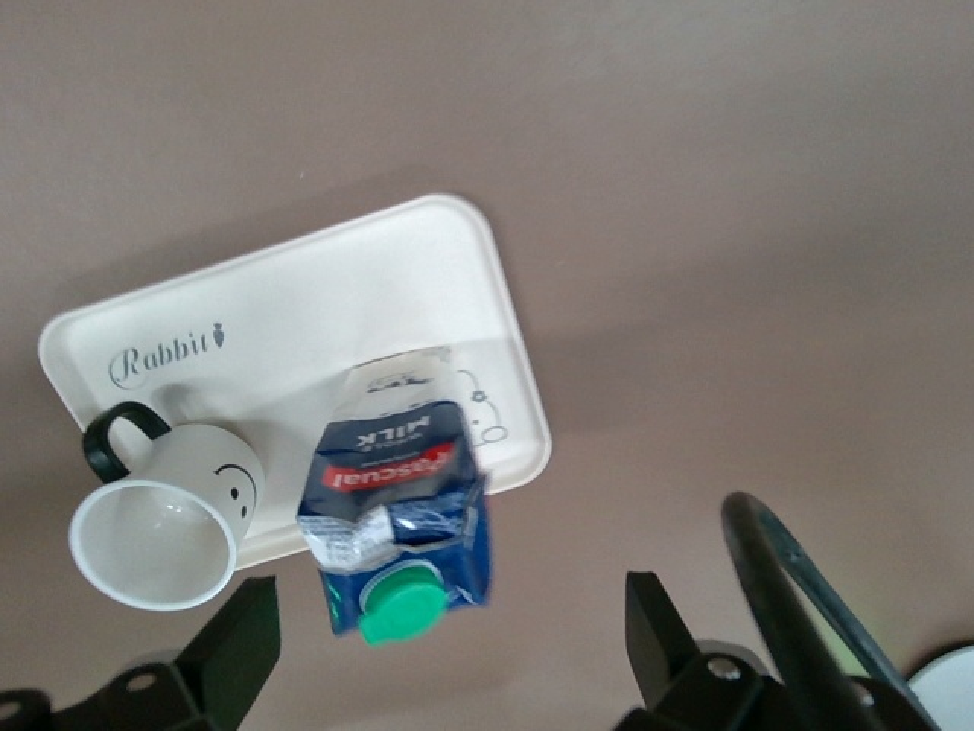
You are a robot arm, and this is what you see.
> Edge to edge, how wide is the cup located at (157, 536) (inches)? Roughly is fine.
3 inches.
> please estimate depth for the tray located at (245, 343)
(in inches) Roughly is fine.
16 inches.
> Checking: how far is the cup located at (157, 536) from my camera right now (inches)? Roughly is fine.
16 inches.
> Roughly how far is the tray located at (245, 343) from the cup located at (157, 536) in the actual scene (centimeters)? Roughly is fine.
15 centimeters.
